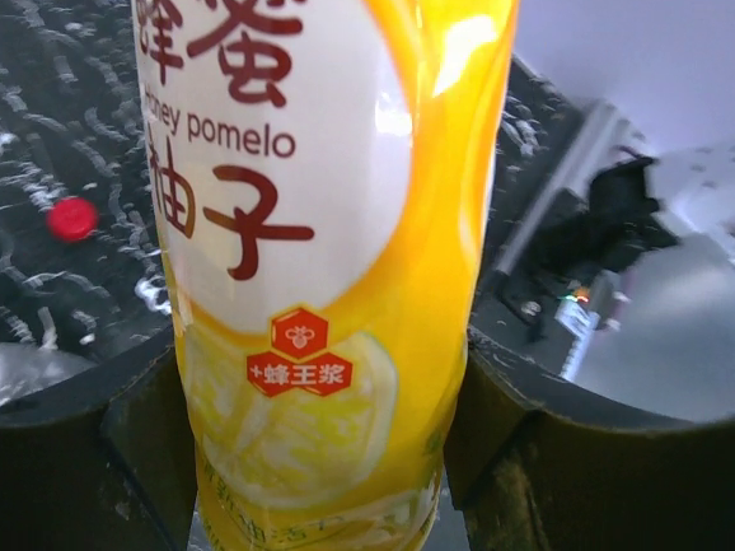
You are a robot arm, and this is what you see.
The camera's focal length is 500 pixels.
**width of the red cap in cm?**
3.5 cm

**How far away does the red cap sit from the point where this was shot in cm?**
38.2 cm

**Estimate how far from the lens the bottle at pixel (323, 79) is. Use cm.**
5.9 cm

